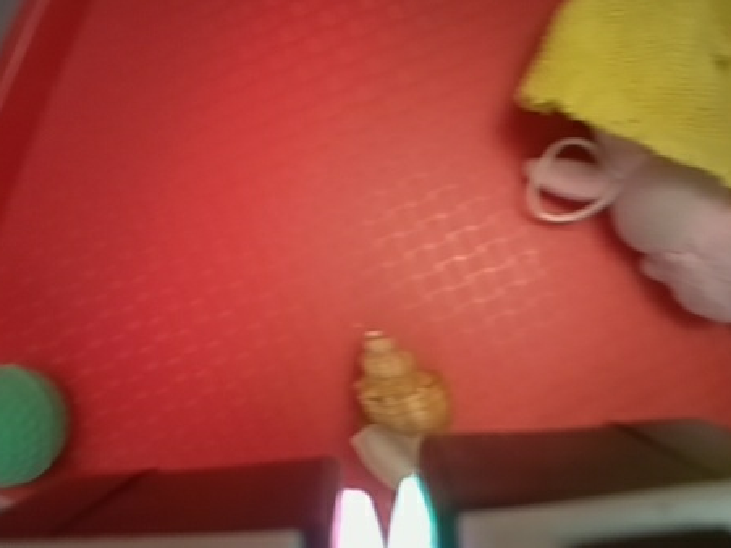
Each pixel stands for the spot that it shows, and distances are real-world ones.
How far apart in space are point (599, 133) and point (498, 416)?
104 mm

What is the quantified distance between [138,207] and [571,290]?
0.163 m

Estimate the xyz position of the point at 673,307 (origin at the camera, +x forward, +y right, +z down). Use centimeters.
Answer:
(18.9, 11.3, 1.2)

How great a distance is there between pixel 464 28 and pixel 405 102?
0.037 metres

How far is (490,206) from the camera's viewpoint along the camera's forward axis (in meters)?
0.196

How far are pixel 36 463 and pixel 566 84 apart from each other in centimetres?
21.1

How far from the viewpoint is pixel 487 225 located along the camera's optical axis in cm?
19.5

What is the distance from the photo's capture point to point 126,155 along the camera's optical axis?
204mm

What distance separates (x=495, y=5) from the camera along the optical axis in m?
0.204

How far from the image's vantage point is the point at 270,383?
7.60 inches

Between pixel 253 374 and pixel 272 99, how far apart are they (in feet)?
0.335

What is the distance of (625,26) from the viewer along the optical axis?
17.1cm

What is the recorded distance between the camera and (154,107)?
0.206 m

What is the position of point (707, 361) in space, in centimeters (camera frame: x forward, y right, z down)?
(18.6, 12.6, 3.2)

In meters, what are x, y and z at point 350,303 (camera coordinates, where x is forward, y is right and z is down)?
(0.195, -0.006, 0.010)

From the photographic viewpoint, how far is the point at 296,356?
194mm

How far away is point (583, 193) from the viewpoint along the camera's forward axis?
18.4 centimetres

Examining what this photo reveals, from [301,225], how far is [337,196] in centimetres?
1.7
